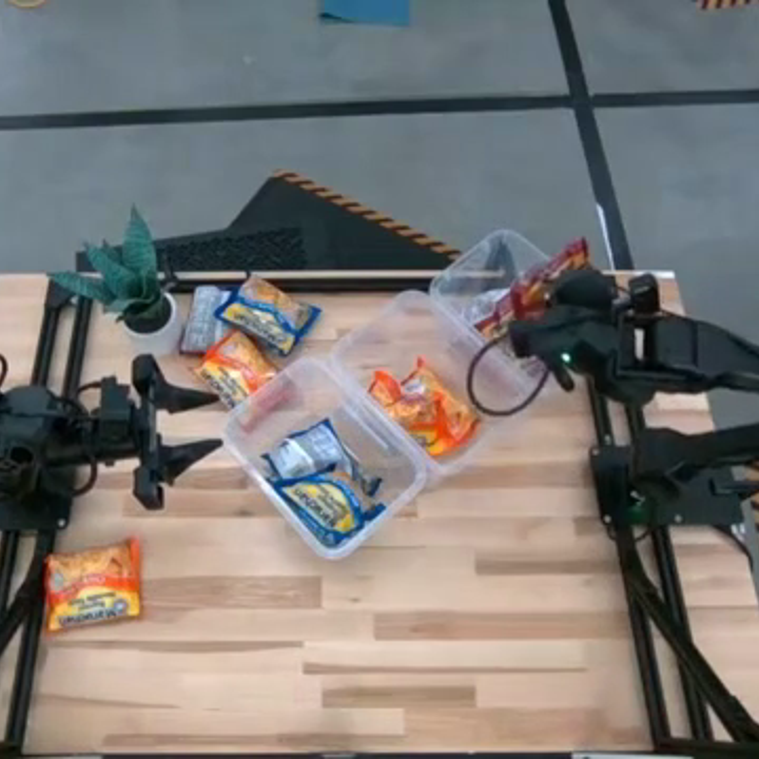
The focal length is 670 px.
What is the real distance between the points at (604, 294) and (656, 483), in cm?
30.4
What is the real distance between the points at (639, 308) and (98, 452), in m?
0.664
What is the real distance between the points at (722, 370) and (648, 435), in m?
0.266
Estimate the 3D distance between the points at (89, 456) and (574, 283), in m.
0.591
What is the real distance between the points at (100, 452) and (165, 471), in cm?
8.2
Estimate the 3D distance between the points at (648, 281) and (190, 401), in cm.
56.4
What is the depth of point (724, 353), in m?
0.678
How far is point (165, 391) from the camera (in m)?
0.798
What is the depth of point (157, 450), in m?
0.750
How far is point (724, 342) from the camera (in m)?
0.684
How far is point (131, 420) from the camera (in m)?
0.773
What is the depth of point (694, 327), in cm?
68.6
